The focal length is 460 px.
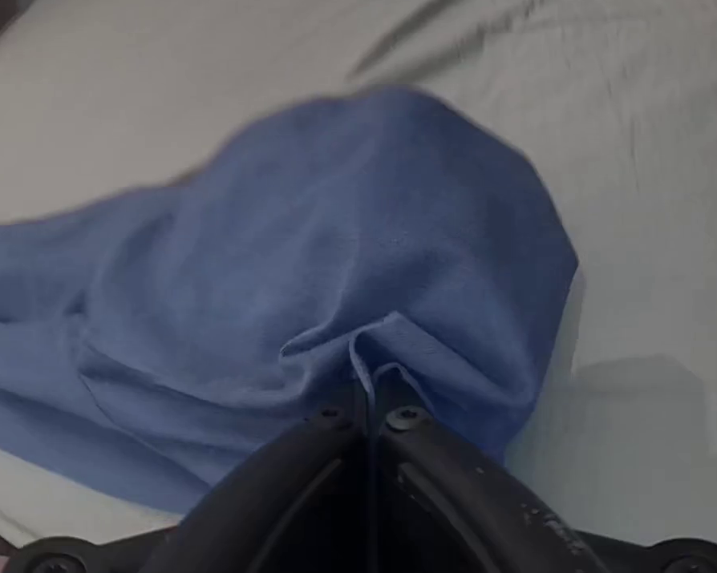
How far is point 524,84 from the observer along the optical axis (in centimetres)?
22.5

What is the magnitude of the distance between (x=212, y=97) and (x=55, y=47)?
1.892 ft

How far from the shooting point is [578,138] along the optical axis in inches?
7.79

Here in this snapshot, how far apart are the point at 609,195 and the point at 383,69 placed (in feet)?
0.545

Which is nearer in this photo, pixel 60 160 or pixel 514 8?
pixel 514 8

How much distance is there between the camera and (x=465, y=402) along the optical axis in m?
0.124

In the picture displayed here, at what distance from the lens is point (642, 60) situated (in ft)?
0.668

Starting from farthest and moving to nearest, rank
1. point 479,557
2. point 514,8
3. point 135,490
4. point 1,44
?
point 1,44 > point 514,8 > point 135,490 > point 479,557

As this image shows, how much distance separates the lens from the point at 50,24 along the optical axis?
2.494 ft

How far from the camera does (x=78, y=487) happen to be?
202mm

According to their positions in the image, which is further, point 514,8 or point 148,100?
point 148,100

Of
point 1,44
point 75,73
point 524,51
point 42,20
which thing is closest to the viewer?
point 524,51

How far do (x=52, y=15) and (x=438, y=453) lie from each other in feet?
4.129

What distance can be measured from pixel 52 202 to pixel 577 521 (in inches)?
16.38

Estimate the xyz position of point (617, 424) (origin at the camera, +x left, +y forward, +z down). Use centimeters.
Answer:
(-9.0, 14.3, 5.3)

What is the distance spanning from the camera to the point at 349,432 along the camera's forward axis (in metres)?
0.090

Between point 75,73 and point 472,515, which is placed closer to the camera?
point 472,515

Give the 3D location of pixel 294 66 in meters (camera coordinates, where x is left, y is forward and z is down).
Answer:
(0.049, 0.305, -0.160)

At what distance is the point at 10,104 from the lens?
21.36 inches

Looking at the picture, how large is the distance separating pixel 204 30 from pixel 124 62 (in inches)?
4.57

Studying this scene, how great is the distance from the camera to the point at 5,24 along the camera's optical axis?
1416mm

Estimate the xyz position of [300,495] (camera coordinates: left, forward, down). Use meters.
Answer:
(0.010, 0.073, 0.036)

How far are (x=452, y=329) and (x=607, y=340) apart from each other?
0.074m
